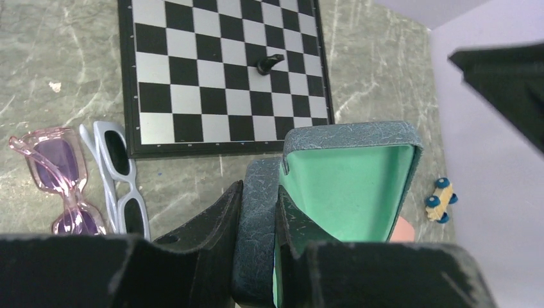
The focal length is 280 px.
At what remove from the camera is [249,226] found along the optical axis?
0.367 feet

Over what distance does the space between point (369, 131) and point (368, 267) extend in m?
0.114

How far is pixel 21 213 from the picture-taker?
0.857 ft

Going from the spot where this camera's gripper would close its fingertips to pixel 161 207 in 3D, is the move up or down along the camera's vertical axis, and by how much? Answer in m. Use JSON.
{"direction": "down", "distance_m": 0.044}

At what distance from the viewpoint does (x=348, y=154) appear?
14.4cm

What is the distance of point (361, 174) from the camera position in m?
0.153

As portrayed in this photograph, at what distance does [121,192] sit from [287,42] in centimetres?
31.9

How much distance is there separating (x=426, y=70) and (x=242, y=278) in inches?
30.40

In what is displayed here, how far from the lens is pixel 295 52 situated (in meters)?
0.442

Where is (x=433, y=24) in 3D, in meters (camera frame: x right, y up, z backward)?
(0.429, 0.347, -0.726)

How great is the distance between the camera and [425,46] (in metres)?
0.715

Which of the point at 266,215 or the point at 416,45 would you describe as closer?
the point at 266,215

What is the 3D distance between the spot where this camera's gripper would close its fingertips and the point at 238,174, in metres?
0.240

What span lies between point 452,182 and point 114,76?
77.6 cm

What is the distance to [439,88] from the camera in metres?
0.736

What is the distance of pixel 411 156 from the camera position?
0.140m

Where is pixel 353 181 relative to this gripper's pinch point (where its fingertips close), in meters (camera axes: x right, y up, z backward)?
(0.053, 0.003, -0.008)

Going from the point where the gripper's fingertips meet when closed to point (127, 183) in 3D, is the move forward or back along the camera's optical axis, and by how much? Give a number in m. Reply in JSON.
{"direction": "forward", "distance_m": 0.154}

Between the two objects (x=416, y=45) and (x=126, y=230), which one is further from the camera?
(x=416, y=45)

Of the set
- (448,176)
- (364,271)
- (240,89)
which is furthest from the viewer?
(448,176)

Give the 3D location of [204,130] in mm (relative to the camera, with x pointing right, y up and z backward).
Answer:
(-83, 32, -347)

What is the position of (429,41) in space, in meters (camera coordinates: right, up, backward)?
(0.421, 0.304, -0.730)

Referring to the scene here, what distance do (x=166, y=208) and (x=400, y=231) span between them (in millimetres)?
417

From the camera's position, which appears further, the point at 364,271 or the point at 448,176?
the point at 448,176

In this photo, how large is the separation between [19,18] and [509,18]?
87.4cm

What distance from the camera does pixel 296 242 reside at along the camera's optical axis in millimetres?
74

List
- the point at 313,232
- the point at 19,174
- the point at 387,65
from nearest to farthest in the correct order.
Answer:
the point at 313,232, the point at 19,174, the point at 387,65
